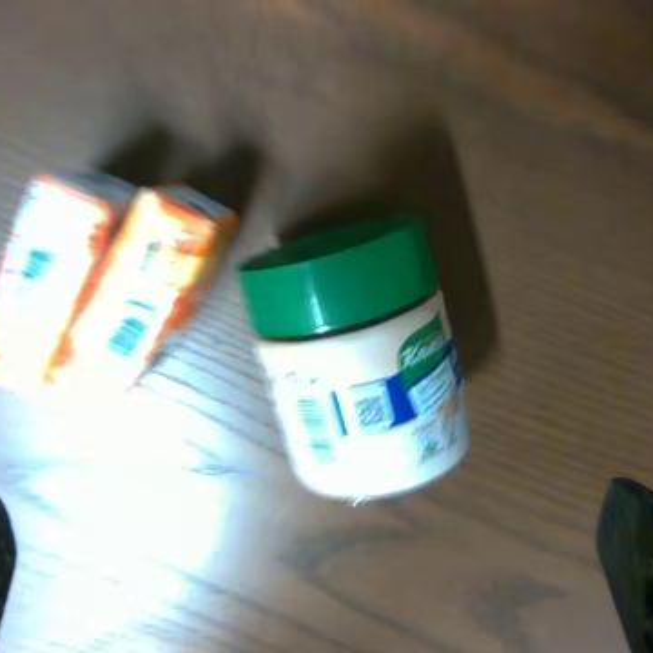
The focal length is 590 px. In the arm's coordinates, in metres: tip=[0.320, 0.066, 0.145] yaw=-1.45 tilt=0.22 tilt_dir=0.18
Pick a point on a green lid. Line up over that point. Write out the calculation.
Green lid: at (343, 278)
Going straight down, the gripper lands at: (297, 373)
Offset right in the image ~ 0.013 m
Offset up in the image ~ 0.031 m
Image right, in the arm's axes = (cos(yaw), sin(yaw)) = (cos(-1.45), sin(-1.45)) = (0.121, -0.993)
Image up, in the arm's axes = (-sin(yaw), cos(yaw)) = (0.993, 0.121)
Move = offset right * image right + offset up * image up = 0.013 * (0.121, -0.993) + 0.031 * (0.993, 0.121) = (0.032, -0.009) m
New position = tip + move = (0.320, 0.066) + (0.032, -0.009) = (0.352, 0.057) m
Length of the move = sqrt(0.032**2 + (-0.009)**2) = 0.033 m
Already lined up (within 0.02 m)? 0.033 >= 0.02, so no
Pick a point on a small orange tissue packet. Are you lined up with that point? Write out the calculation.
Small orange tissue packet: at (73, 205)
Going straight down, the gripper lands at: (297, 373)
Offset right in the image ~ -0.071 m
Offset up in the image ~ 0.051 m
Image right, in the arm's axes = (cos(yaw), sin(yaw)) = (cos(-1.45), sin(-1.45)) = (0.121, -0.993)
Image up, in the arm's axes = (-sin(yaw), cos(yaw)) = (0.993, 0.121)
Move = offset right * image right + offset up * image up = -0.071 * (0.121, -0.993) + 0.051 * (0.993, 0.121) = (0.042, 0.077) m
New position = tip + move = (0.320, 0.066) + (0.042, 0.077) = (0.362, 0.143) m
Length of the move = sqrt(0.042**2 + 0.077**2) = 0.088 m
Lined up (within 0.02 m)? 0.088 >= 0.02, so no
